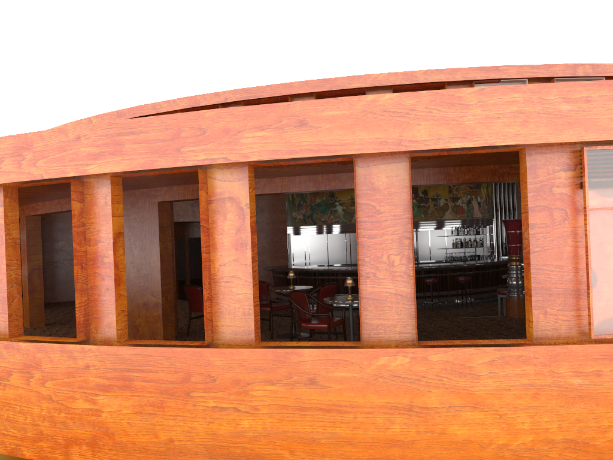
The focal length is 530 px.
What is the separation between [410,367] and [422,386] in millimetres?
163

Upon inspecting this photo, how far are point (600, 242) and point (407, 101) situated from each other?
177cm

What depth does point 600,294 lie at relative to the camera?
3936 millimetres

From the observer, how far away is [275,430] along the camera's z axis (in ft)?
13.5

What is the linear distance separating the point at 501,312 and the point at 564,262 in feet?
27.3

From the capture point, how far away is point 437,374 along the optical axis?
12.8 ft

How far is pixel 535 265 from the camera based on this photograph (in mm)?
4056

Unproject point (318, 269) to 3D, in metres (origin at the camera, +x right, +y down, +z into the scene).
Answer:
(0.30, 0.82, 13.70)

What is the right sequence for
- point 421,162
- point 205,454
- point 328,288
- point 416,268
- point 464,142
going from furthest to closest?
point 416,268
point 328,288
point 421,162
point 205,454
point 464,142

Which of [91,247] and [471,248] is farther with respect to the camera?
[471,248]

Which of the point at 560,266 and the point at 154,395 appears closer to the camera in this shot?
the point at 560,266

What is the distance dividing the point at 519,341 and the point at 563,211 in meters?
1.04

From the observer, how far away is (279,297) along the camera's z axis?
612 inches

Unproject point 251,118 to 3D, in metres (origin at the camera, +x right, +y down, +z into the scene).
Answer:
(-0.43, -0.92, 4.14)

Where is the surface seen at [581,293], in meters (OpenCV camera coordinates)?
(2.09, 0.42, 4.04)

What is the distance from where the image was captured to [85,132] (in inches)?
179

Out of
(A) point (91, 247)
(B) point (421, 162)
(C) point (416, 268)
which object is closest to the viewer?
(A) point (91, 247)

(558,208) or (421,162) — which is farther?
(421,162)

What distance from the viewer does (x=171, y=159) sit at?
170 inches

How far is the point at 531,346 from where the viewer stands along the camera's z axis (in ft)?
12.6

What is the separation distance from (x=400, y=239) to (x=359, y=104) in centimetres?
108

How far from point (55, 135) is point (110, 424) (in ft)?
8.36

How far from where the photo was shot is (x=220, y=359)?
4212mm
